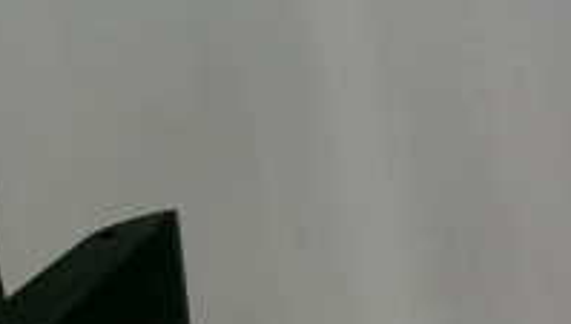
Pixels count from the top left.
The distance from the camera to the surface at (253,270) is 9 inches.
In camera coordinates, the surface at (44,190) has a depth of 10 inches.
Seen from the camera, the surface at (291,291) lies at a depth of 9 inches.
From the viewpoint of this photo, the surface at (397,262) is 8 inches away.
The distance from the camera to the surface at (403,50) comes out to 9 inches.
